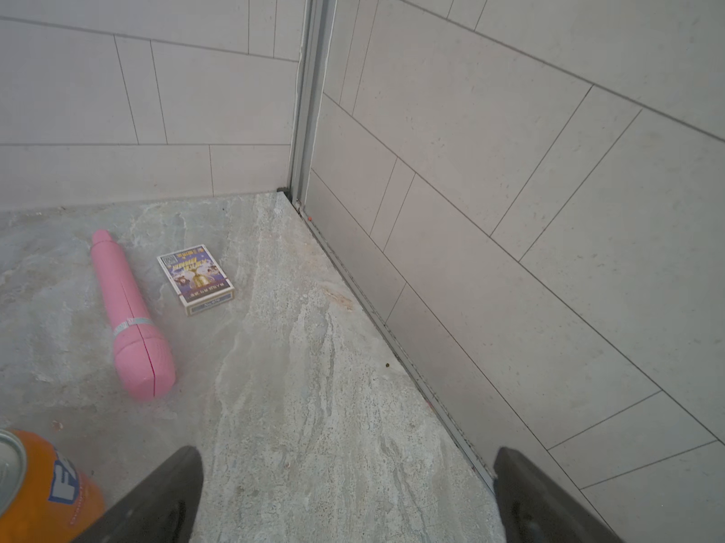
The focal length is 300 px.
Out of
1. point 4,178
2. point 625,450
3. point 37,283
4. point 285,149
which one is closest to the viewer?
point 625,450

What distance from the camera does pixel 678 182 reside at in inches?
8.35

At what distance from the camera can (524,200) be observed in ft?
0.940

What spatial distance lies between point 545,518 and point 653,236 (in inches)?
9.25

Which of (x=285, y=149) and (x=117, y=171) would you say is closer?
(x=117, y=171)

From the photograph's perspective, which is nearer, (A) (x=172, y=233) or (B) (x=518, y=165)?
(B) (x=518, y=165)

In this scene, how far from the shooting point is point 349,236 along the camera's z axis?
0.505 m

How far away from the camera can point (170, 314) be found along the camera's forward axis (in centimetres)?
34.4

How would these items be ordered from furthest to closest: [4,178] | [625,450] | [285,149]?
[285,149] > [4,178] > [625,450]

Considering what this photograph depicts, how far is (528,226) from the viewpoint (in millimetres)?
288

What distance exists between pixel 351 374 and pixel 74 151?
1.510ft

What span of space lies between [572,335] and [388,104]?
0.309 m

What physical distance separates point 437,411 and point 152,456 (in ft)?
0.972

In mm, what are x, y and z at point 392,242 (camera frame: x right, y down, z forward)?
(39, -36, 427)

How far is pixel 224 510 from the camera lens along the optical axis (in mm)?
237

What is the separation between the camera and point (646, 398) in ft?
0.787

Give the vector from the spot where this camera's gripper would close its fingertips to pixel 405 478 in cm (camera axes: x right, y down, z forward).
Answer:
(4.6, 13.6, 20.2)

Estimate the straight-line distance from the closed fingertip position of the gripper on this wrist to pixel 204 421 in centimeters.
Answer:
24.8

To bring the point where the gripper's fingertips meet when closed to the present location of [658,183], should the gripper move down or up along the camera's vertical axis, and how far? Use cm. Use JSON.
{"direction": "up", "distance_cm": 11.0}

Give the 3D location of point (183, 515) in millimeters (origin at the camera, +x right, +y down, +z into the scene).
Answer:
(-47, 60, 75)

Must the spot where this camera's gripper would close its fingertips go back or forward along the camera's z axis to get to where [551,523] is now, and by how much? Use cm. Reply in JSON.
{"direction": "back", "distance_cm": 2.4}

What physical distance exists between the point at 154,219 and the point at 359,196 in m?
0.310

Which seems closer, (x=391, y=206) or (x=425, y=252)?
(x=425, y=252)

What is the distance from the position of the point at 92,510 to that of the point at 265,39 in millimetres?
535

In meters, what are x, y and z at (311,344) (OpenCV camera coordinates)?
(-0.064, 0.084, 0.370)

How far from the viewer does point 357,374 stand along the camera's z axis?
0.356 m

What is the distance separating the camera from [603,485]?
0.898 ft
